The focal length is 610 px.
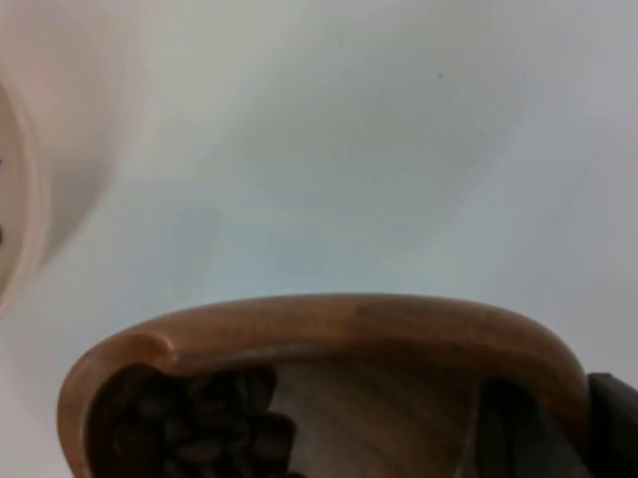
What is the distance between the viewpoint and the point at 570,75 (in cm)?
26.2

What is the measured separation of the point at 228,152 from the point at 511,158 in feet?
0.403

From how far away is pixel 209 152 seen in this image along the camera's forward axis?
0.266 metres

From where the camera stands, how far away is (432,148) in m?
0.264

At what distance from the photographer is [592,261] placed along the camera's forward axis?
0.871ft

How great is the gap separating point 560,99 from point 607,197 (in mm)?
47

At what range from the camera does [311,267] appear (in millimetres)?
267

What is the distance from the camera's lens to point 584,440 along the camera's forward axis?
4.46 inches

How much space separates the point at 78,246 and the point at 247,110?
0.313ft

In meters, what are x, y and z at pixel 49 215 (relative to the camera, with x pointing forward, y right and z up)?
(0.268, -0.117, 0.018)

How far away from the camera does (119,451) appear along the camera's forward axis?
0.120 meters

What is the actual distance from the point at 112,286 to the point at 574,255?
20.2 centimetres

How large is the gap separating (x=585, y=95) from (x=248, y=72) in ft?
0.475

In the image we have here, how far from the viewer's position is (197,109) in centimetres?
26.5

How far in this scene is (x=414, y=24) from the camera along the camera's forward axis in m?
0.262

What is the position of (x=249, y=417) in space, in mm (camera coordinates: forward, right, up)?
(131, -15, -35)

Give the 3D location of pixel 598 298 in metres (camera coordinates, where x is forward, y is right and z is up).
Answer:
(0.266, 0.122, -0.018)

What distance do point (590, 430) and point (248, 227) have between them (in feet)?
0.588
